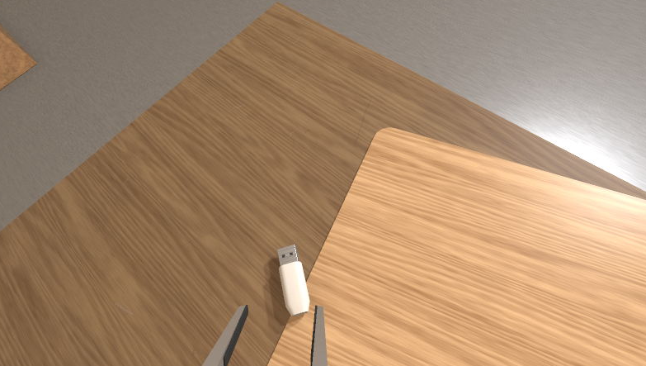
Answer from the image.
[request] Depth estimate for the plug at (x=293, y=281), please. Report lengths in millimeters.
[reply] The depth is 219 millimeters.
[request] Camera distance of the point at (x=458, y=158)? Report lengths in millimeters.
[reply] Depth: 249 millimeters.
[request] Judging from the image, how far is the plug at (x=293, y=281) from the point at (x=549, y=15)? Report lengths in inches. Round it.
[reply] My estimate is 52 inches.
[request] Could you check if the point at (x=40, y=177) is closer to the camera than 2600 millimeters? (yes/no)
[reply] yes
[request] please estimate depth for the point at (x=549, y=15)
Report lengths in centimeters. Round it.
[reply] The point at (x=549, y=15) sits about 112 centimeters away.
